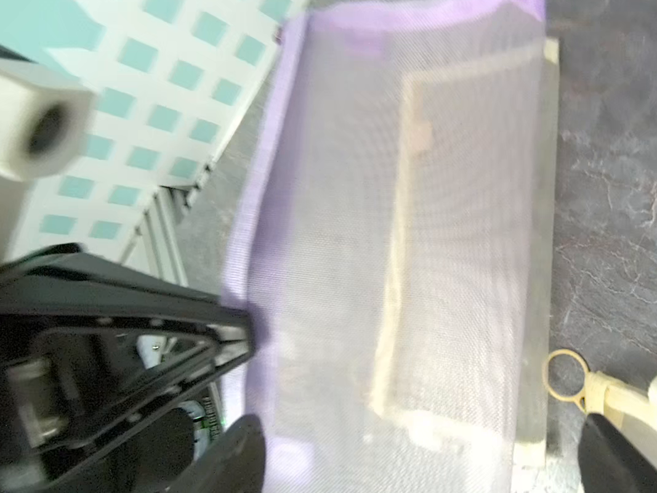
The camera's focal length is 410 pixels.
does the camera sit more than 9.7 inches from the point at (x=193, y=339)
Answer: No
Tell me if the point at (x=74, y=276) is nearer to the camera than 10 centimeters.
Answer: No
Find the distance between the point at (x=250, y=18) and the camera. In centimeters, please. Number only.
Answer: 49.3
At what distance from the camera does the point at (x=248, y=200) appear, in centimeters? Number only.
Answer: 18.3
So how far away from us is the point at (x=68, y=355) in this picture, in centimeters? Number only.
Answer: 16.9
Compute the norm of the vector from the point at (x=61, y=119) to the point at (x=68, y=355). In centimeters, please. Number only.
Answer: 7.5
